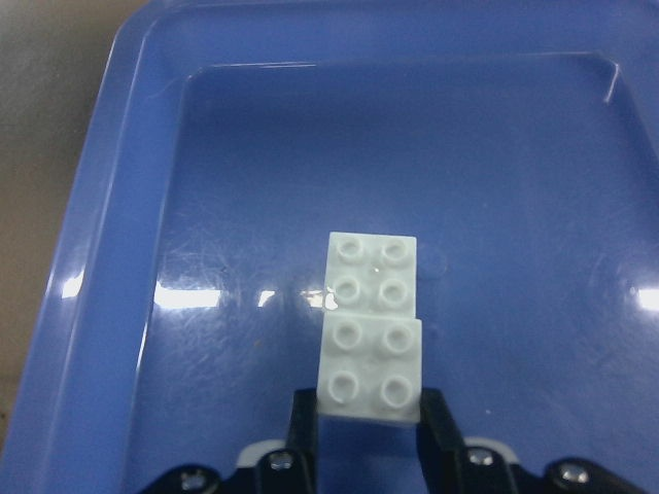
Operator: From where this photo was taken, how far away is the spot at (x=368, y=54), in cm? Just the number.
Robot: 24.2
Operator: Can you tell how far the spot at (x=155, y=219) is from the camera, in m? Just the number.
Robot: 0.206
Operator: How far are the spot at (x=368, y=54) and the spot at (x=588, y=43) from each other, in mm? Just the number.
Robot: 109
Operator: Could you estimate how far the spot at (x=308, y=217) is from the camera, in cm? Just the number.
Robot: 20.4
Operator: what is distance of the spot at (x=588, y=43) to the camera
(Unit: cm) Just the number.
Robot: 23.7
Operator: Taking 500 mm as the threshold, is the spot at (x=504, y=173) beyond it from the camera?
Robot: No
